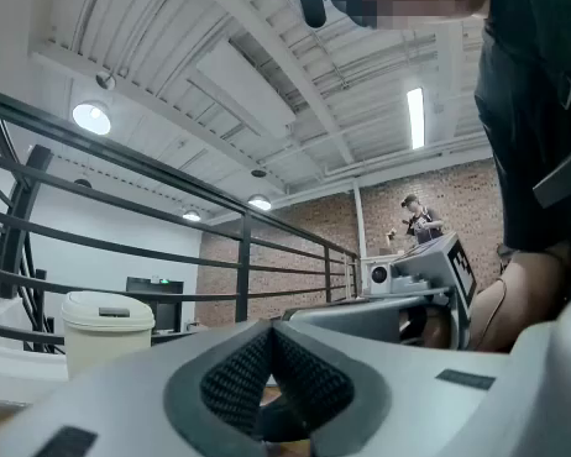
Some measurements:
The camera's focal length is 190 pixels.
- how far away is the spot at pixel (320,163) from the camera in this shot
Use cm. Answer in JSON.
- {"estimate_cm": 407.0}
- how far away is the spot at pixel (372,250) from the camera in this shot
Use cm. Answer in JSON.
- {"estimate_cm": 370.8}
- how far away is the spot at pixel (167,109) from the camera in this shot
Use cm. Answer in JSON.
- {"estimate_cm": 243.2}
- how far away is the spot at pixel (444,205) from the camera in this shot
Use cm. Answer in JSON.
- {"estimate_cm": 314.7}
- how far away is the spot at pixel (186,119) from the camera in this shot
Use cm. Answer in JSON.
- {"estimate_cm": 273.1}
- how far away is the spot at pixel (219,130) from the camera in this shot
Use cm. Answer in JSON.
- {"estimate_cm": 320.4}
